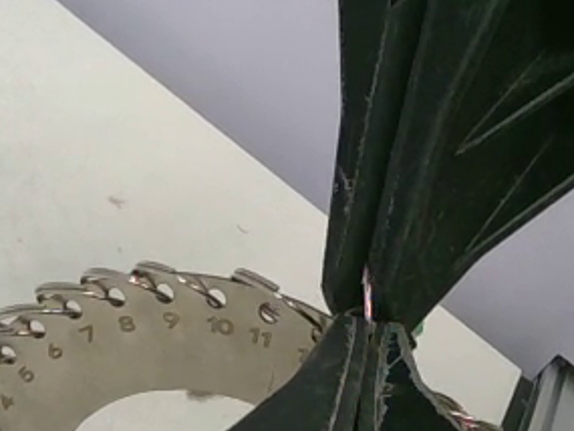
Q1. Looking at this photo, is the surface at [401, 226] farther from the camera than the surface at [220, 67]?
(a) No
(b) Yes
A1. (a)

Q2. Estimate how far the surface at [500, 317] lies from the surface at [373, 347] in the physical scene.
(a) 0.309 m
(b) 0.627 m
A2. (b)

Q3. The surface at [500, 317] is how far from the camera?
(a) 0.719 m
(b) 1.562 m
A3. (a)

Q4. What distance separates the surface at [448, 192] from the camera?
(a) 0.303 m
(b) 0.150 m
(c) 0.074 m
(d) 0.610 m
A4. (b)

Q5. Check whether the distance from the camera to the surface at [107, 25] is below 2 m.
(a) No
(b) Yes
A5. (b)

Q6. What's the z-distance of the surface at [393, 339] from the camera?
(a) 0.059 m
(b) 0.189 m
(c) 0.128 m
(d) 0.087 m
A6. (c)

Q7. Give the depth of the surface at [373, 347] relative to the camera.
(a) 0.124 m
(b) 0.270 m
A7. (a)

Q8. Between the surface at [220, 67] and the surface at [107, 25], what's the distance?
(a) 0.129 m
(b) 0.031 m
(c) 0.264 m
(d) 0.063 m
A8. (a)

